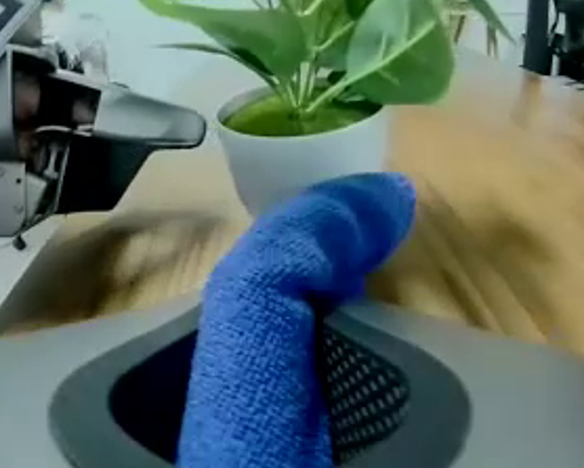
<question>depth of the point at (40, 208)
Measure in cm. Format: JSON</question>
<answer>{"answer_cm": 16.5}</answer>
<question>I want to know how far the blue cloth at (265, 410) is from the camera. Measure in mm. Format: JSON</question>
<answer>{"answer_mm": 76}</answer>
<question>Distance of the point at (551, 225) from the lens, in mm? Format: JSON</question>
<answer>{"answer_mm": 180}</answer>
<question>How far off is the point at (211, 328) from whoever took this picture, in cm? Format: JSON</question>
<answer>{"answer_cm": 8.3}</answer>
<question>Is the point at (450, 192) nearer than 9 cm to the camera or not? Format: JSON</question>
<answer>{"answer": false}</answer>
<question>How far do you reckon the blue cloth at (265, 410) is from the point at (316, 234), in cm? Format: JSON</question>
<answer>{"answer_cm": 4.9}</answer>
